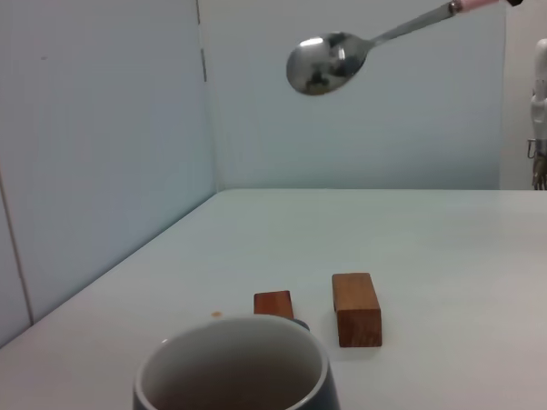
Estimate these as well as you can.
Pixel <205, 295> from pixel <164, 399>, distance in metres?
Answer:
0.258 metres
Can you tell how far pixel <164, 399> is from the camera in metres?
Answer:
0.227 metres
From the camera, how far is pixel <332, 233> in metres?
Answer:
0.604 metres
